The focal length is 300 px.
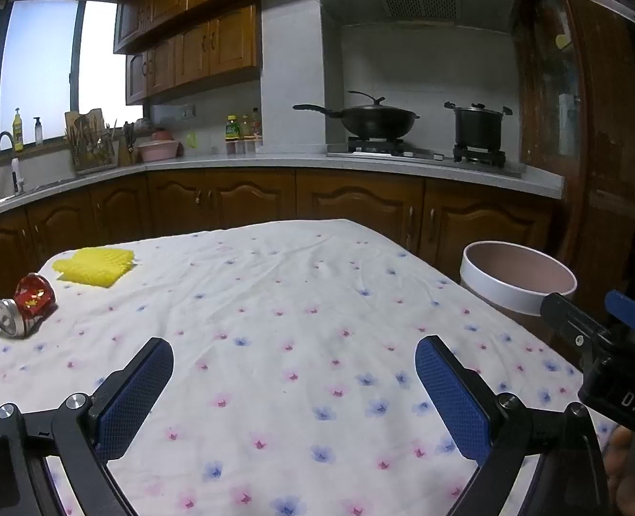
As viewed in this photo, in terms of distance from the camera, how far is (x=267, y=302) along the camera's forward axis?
0.34 metres

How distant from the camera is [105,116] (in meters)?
1.49

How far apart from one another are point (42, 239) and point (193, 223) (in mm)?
749

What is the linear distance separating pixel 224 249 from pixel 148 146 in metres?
1.69

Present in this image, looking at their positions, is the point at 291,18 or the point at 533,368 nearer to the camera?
the point at 533,368

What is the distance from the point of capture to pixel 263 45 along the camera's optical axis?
1.18m

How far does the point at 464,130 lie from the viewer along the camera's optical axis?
0.98 meters

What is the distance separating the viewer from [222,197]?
1204mm

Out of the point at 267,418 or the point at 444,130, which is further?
the point at 444,130

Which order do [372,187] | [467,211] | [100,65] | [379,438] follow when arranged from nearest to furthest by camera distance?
[379,438], [467,211], [372,187], [100,65]

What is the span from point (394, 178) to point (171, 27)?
5.292 ft

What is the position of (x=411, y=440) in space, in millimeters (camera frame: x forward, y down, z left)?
(165, 122, -66)

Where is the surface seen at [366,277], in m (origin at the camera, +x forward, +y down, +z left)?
(0.397, 0.026, -0.066)

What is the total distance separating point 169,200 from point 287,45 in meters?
0.96

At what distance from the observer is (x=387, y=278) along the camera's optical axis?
0.39m

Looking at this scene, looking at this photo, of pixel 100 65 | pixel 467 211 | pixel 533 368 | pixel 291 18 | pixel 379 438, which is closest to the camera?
pixel 379 438

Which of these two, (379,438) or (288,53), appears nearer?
(379,438)

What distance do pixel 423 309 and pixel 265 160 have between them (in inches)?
35.91

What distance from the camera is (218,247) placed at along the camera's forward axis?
0.49 metres

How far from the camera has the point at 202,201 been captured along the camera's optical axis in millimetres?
1254

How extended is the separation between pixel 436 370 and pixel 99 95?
7.870ft

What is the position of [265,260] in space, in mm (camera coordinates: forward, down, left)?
(448, 4, 80)

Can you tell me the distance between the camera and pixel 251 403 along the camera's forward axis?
0.20 metres
